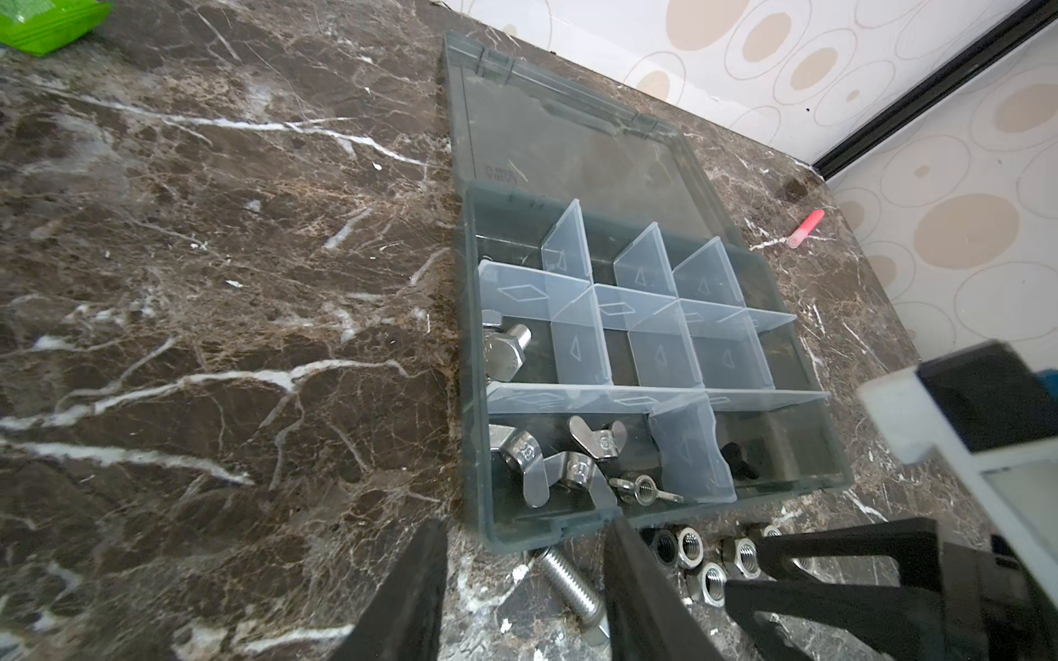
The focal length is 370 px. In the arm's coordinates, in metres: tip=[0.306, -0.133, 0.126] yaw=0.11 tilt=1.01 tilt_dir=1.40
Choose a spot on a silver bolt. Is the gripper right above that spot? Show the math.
Silver bolt: pixel (502, 348)
Spot straight below the gripper: (424, 543)
Error right in the picture ≈ 0.024 m
Error up in the picture ≈ 0.090 m
Picture right, in the arm's axes = (cos(yaw), sin(yaw)) = (cos(0.11), sin(0.11)) = (0.994, 0.110)
Picture up, in the arm's axes = (-sin(yaw), cos(yaw)) = (-0.110, 0.994)
Move = error right × picture right + error up × picture up = 0.024 × (0.994, 0.110) + 0.090 × (-0.110, 0.994) = (0.014, 0.092) m
Target = tip + move = (0.306, -0.133) + (0.014, 0.092) = (0.320, -0.041) m
Distance to move = √(0.014² + 0.092²) = 0.093 m
Lined up (within 0.02 m)? 0.093 ≥ 0.02, so no
